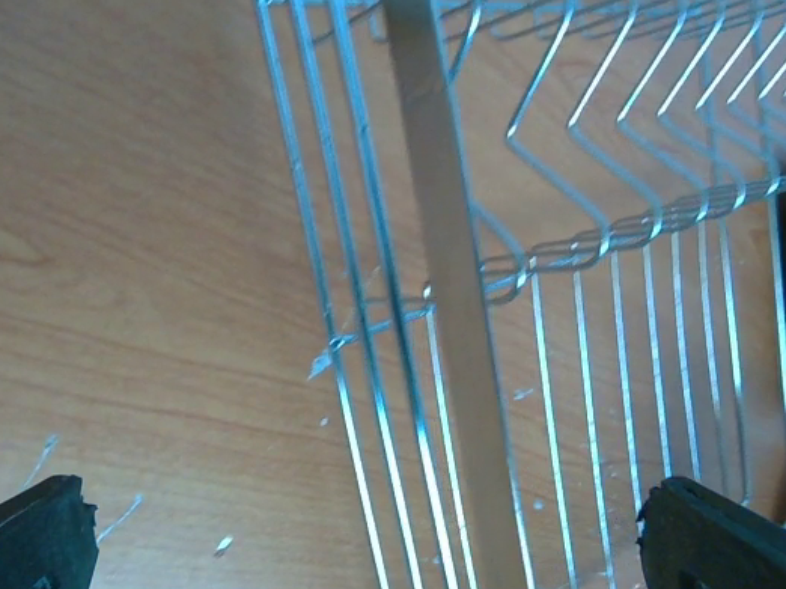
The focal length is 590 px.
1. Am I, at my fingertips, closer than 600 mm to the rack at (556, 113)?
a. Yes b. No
a
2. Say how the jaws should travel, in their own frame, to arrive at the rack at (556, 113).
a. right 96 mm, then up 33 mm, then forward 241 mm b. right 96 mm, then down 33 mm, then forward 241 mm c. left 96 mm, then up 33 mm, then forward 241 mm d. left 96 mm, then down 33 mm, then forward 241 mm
a
